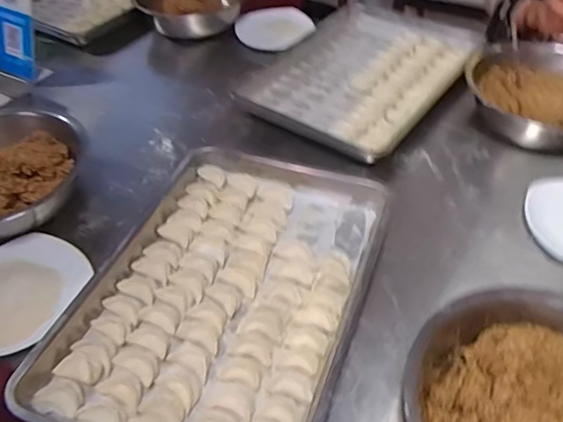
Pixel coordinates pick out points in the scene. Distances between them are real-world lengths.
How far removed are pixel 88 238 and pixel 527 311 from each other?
0.64m

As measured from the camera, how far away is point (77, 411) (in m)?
0.54

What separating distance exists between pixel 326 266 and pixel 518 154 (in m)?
0.54

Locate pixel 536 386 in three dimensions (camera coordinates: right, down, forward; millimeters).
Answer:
(261, 180, 488)

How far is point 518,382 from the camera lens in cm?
48.3

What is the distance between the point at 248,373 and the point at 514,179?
64.1 centimetres

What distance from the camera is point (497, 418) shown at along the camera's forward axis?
47.8 centimetres

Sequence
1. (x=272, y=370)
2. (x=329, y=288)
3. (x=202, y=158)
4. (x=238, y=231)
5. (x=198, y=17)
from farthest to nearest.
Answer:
(x=198, y=17) > (x=202, y=158) > (x=238, y=231) > (x=329, y=288) > (x=272, y=370)

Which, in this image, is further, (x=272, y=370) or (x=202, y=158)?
(x=202, y=158)

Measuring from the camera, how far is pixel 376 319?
0.64m

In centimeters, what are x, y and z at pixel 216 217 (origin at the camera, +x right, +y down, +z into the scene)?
(-10.1, 1.1, 75.4)

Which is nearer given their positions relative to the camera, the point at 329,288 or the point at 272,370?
the point at 272,370

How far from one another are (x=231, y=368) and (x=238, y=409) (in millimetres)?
49

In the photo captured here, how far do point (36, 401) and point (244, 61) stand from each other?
81.5 cm

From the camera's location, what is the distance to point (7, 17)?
96.5 centimetres

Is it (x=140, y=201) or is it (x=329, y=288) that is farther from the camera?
(x=140, y=201)

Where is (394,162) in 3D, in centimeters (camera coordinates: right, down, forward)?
(20.1, -8.5, 87.6)

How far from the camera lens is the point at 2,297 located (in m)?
0.67

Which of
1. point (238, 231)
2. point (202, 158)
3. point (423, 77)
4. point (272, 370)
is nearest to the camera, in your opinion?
point (272, 370)

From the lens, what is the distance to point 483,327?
0.57 meters

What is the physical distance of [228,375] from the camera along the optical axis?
1.873ft

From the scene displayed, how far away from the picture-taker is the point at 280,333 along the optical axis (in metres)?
0.62

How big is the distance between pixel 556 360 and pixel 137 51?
1.17m
